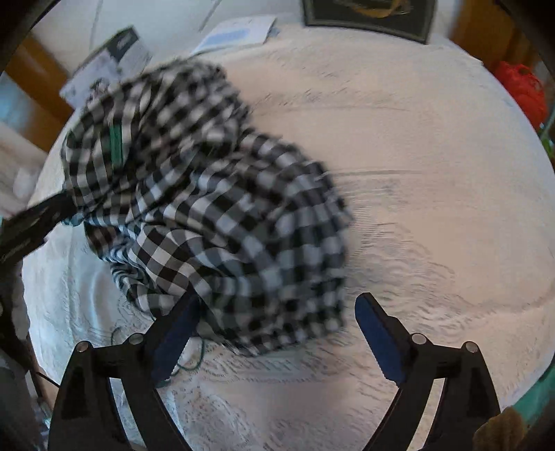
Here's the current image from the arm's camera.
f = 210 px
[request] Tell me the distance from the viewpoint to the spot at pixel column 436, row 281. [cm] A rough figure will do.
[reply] 14 cm.
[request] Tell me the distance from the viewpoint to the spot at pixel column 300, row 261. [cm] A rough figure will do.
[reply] 12 cm.
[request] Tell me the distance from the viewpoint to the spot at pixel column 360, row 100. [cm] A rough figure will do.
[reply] 19 cm.
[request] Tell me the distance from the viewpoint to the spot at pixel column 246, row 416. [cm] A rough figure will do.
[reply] 13 cm.
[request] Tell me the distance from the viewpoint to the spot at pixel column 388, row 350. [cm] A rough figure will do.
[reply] 7 cm.
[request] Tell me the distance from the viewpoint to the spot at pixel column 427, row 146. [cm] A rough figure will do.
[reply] 17 cm.
